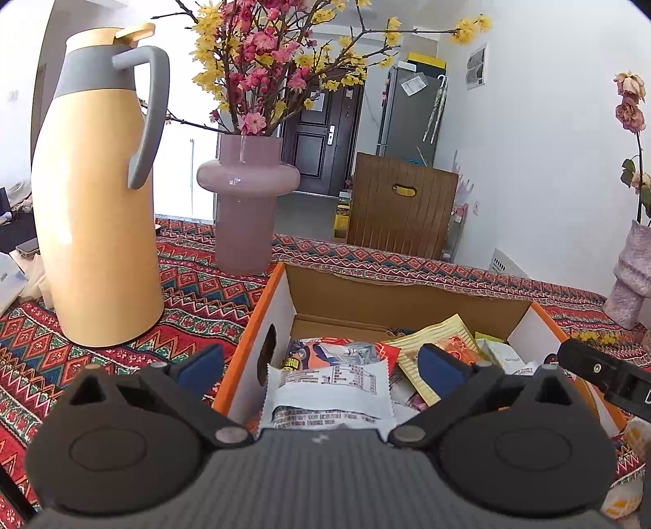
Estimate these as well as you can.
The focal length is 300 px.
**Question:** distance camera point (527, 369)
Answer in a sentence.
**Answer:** Seen from the camera, point (527, 369) lies at a depth of 0.8 ft.

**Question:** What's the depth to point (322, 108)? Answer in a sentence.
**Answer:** The estimated depth of point (322, 108) from the camera is 13.5 ft.

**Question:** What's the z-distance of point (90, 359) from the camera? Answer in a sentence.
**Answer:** The photo places point (90, 359) at a depth of 0.7 ft.

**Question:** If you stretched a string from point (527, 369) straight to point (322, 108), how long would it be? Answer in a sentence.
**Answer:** A straight line from point (527, 369) to point (322, 108) would be 15.2 ft long.

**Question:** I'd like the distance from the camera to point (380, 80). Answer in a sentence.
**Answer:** Point (380, 80) sits 11.7 ft from the camera.

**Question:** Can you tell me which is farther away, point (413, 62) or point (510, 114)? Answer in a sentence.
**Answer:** Looking at point (413, 62) and point (510, 114), the one further back is point (413, 62).

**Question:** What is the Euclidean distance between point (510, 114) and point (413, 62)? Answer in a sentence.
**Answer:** The distance separating point (510, 114) and point (413, 62) is roughly 5.5 ft.

